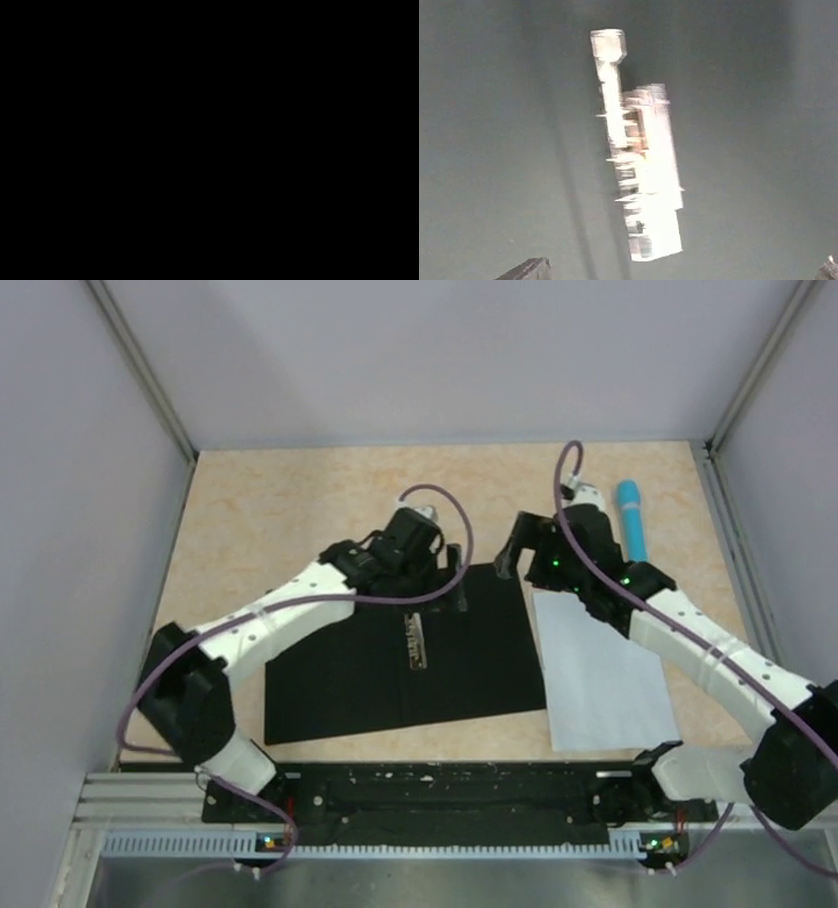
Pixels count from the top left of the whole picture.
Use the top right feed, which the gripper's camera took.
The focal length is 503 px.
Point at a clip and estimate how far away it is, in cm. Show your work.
Location: (642, 164)
Edge pixels: (621, 30), (657, 258)
Span in pixels = sqrt((657 - 621)^2 + (258 - 30)^2) = 231 px
Actual span: about 13.4 cm
Depth = focal length * actual span / span in pixels = 503 * 13.4 / 231 = 29.2 cm
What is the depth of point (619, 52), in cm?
26.7
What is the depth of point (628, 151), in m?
0.285
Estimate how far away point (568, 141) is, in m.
0.273
